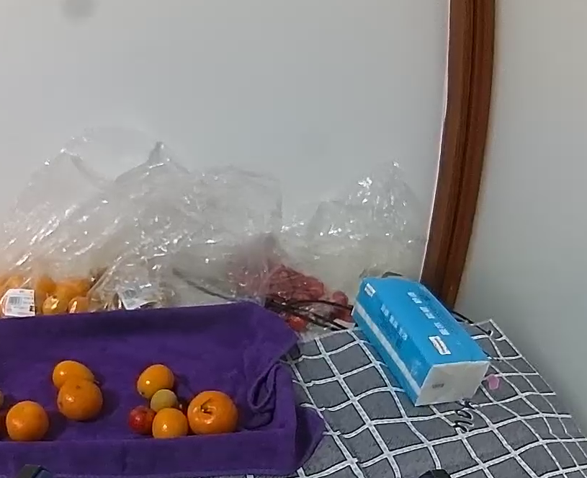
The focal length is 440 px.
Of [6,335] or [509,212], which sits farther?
[509,212]

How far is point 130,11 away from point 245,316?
430 millimetres

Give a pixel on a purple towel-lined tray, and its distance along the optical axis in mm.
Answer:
(112, 455), 288 mm

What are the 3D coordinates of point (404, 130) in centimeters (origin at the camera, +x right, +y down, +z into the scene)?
(17.5, -17.7, 67.8)

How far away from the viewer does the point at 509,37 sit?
56.6cm

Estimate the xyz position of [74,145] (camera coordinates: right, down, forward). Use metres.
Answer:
(-0.290, -0.141, 0.551)

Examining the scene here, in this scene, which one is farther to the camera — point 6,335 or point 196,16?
point 196,16

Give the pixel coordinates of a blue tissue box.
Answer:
(418, 338)

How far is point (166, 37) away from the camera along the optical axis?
21.27 inches

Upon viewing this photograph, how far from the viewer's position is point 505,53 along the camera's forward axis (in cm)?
58.3

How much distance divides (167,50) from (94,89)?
0.109m

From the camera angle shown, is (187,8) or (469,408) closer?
(469,408)

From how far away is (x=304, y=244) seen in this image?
620 millimetres

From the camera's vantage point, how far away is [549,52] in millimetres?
497

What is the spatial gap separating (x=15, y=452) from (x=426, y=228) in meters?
0.679

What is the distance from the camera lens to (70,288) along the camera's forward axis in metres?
0.515

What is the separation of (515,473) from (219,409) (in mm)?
274

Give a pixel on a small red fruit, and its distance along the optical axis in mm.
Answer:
(142,419), 337 mm

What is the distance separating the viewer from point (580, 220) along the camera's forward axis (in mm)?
476

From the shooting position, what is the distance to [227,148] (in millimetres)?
615
